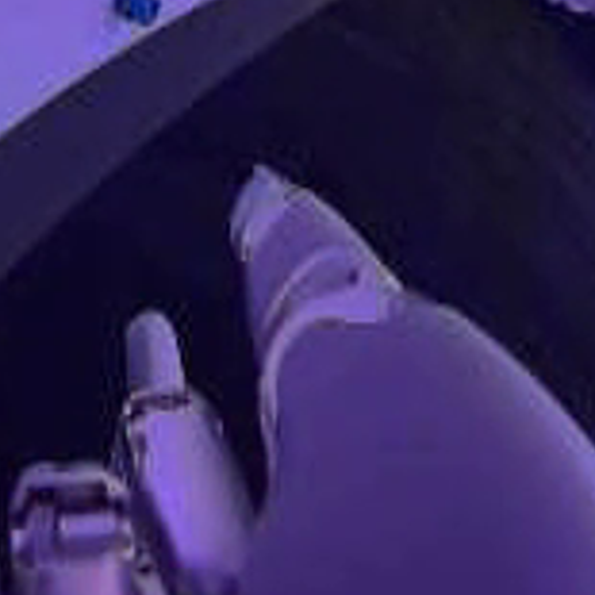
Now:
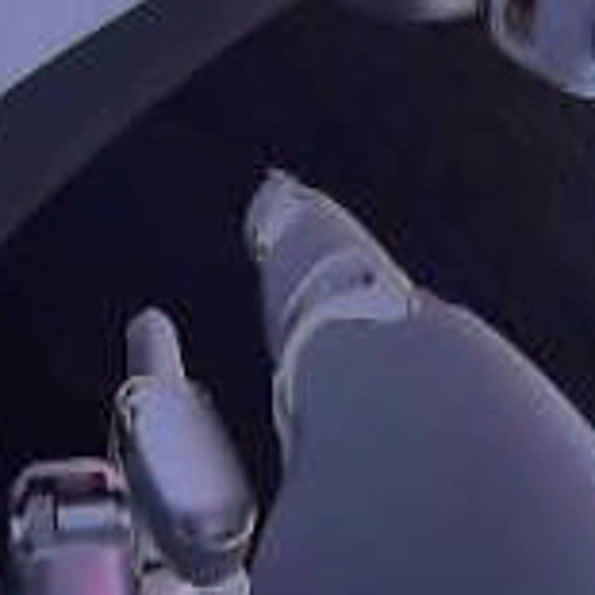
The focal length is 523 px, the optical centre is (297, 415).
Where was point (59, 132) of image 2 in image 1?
[37, 186]
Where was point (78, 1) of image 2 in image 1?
[50, 59]
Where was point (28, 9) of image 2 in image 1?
[0, 72]
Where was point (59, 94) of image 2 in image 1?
[35, 149]
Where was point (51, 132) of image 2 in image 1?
[29, 187]
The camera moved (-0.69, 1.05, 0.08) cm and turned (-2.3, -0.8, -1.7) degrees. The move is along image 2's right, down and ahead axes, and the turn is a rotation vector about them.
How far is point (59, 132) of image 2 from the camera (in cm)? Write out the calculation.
Same point in image 1: (37, 186)
Lens distortion: too large to triangulate
Depth ≈ 30.2 cm
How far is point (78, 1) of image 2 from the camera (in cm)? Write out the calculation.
Same point in image 1: (50, 59)
Lens distortion: too large to triangulate
Depth ≈ 22.0 cm
